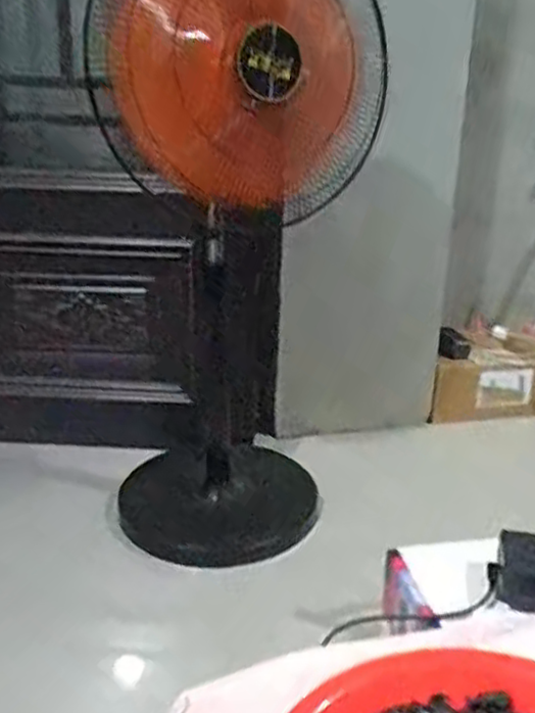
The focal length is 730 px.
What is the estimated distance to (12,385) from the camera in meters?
1.55

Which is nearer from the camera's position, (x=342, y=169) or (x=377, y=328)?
(x=342, y=169)

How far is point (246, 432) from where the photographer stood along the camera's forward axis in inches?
65.11

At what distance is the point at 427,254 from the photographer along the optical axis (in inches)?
61.37

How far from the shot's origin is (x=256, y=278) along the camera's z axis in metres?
1.43

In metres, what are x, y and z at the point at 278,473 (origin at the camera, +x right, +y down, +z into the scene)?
(0.021, 0.228, 1.431)

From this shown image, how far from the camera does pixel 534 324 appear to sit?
186.0 cm

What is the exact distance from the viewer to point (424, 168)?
4.796 ft

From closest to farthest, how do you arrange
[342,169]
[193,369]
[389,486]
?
[342,169], [193,369], [389,486]

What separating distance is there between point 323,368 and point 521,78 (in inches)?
32.00

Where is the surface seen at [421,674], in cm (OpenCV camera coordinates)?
(9.5, 19.5, 45.2)

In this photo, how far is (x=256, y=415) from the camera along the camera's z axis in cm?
163.3

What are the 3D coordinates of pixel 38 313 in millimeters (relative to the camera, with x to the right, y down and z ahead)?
(-458, -87, 1467)

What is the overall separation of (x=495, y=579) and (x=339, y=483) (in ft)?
3.29

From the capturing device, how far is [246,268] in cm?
140.7

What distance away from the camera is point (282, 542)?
4.591ft

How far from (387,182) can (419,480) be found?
740 millimetres

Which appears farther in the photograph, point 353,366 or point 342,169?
point 353,366

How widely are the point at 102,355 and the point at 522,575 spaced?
106.2 cm

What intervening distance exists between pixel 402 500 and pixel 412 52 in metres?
1.02

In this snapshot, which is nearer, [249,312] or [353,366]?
[249,312]

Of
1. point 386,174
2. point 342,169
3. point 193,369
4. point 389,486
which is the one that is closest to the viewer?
point 342,169

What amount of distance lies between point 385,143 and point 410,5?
0.25m
